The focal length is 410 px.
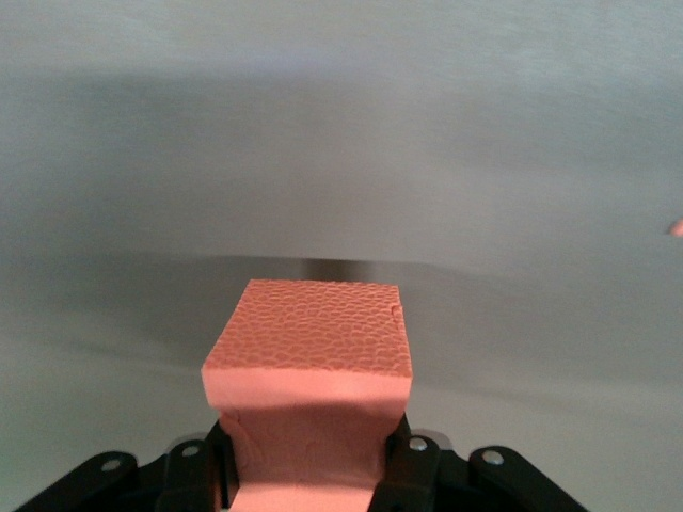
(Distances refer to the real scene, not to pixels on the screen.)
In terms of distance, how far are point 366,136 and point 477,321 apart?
0.106 m

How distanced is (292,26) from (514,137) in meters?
0.098

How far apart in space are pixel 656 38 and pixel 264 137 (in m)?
0.154

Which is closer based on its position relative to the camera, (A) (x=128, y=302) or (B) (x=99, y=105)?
(B) (x=99, y=105)

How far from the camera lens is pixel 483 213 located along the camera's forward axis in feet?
0.599

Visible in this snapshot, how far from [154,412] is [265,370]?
0.176 m

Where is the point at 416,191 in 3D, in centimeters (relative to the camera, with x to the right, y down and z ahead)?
(3.2, -2.9, 18.0)

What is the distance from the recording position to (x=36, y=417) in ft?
0.822

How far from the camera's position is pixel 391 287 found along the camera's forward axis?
16.0cm

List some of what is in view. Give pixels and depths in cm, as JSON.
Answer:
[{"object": "orange block", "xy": [306, 352], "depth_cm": 11.8}]

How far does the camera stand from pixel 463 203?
0.181m

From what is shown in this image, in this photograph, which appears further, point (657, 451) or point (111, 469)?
point (657, 451)

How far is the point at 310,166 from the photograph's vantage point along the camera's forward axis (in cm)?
17.9

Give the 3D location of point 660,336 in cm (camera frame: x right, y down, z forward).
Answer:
(15.7, 3.9, 20.3)

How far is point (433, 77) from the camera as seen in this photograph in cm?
16.1

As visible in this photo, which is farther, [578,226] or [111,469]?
[578,226]

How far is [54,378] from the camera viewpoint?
23.6 centimetres

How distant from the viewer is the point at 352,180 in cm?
18.0
